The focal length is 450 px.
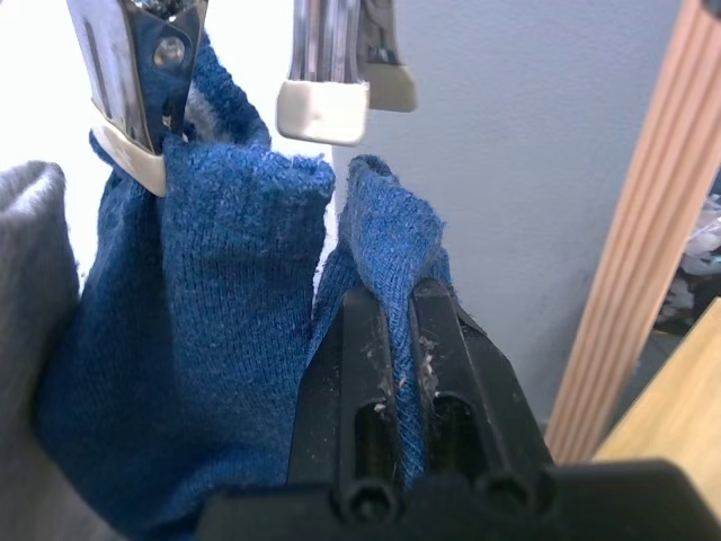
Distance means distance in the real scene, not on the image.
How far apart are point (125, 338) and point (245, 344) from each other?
0.098 feet

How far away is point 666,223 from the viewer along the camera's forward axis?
0.264 m

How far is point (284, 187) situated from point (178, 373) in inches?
2.29

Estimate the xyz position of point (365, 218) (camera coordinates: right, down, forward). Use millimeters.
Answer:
(0, -11, 95)

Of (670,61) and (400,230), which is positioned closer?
(400,230)

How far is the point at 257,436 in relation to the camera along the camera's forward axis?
11.8 cm

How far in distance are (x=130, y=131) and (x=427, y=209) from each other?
6.4 centimetres

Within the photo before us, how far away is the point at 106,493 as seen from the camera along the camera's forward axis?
121mm

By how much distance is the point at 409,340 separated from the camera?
0.076 meters

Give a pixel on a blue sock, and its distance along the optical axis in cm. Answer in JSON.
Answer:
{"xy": [388, 242], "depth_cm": 9.0}

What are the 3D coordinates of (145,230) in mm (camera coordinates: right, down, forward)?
(-50, -8, 100)

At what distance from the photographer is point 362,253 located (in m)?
0.091

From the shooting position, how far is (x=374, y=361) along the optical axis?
0.229 feet

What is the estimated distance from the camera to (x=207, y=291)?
98mm

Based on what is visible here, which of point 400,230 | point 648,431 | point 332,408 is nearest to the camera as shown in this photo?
point 332,408

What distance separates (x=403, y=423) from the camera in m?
0.068

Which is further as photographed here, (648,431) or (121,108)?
(648,431)

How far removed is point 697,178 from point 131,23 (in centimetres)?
28.2
